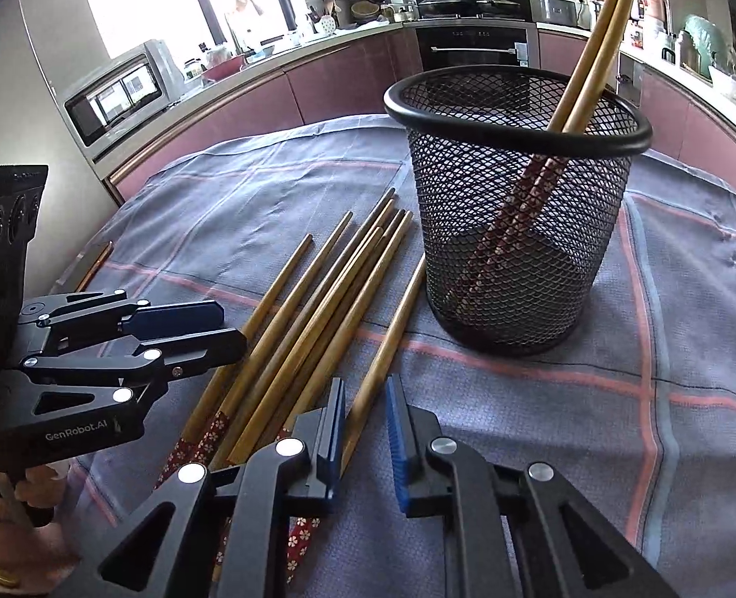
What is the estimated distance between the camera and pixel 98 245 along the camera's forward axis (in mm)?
308

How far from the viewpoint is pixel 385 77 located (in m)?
1.604

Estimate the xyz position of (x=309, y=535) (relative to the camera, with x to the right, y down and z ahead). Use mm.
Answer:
(-22, 88, 93)

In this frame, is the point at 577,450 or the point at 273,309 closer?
the point at 577,450

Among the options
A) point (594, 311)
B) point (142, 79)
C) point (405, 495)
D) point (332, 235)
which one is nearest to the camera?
point (405, 495)

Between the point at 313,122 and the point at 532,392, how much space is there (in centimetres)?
126.9

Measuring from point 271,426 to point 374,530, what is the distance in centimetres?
6.2

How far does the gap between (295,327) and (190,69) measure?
158.9 centimetres

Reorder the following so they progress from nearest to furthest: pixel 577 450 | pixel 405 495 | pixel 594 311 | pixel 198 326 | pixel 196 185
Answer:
pixel 405 495, pixel 577 450, pixel 594 311, pixel 198 326, pixel 196 185

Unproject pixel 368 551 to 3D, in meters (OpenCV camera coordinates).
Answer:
(0.000, 0.089, 0.086)

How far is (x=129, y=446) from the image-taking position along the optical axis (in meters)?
0.128

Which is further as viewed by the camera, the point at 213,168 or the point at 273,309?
the point at 213,168

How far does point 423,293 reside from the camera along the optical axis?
15.6 cm

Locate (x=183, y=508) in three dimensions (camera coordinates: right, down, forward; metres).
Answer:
(-0.040, 0.045, 0.049)

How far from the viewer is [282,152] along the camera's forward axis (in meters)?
0.315

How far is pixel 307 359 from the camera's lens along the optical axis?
5.59 inches

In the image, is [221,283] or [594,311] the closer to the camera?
[594,311]

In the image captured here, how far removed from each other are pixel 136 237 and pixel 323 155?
234 millimetres

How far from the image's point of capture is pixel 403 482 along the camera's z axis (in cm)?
7.0

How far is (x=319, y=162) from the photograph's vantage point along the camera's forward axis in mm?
272

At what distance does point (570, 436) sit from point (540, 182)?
9.1 cm

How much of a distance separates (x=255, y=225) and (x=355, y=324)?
0.133m

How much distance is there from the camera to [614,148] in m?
0.050
